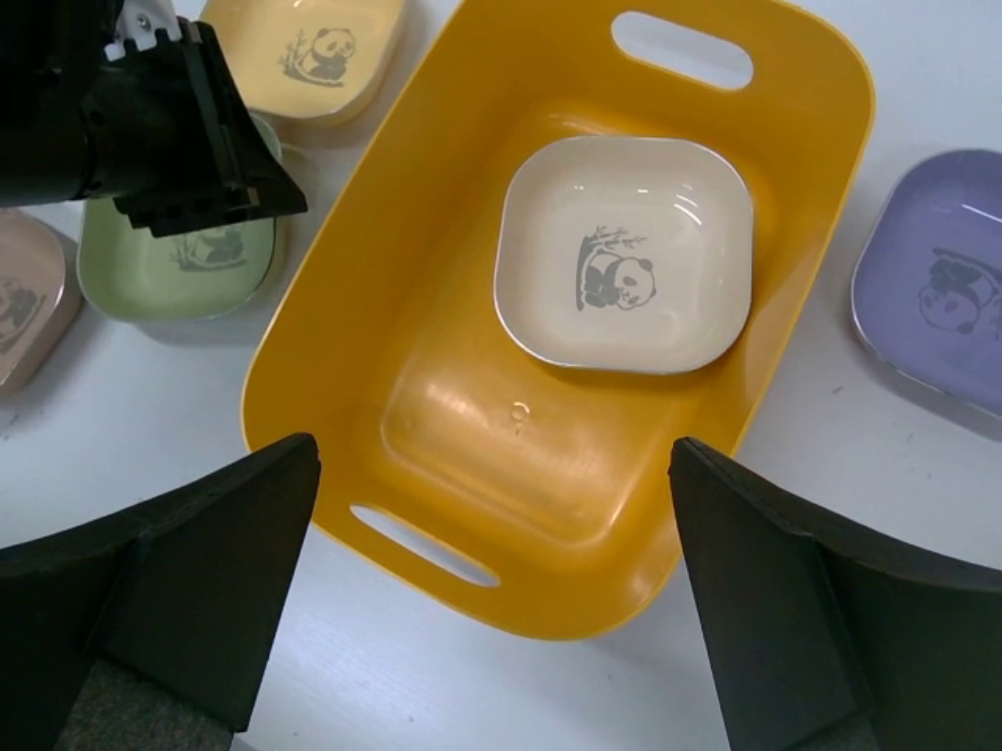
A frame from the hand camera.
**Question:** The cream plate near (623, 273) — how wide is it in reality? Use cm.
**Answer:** around 14.4 cm

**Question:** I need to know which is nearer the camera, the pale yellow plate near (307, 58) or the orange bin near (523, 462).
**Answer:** the orange bin

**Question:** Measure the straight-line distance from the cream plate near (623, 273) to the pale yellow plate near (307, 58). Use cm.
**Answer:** around 28.6 cm

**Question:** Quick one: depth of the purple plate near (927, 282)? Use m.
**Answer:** around 0.365 m

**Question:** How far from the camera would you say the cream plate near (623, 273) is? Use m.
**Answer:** around 0.378 m

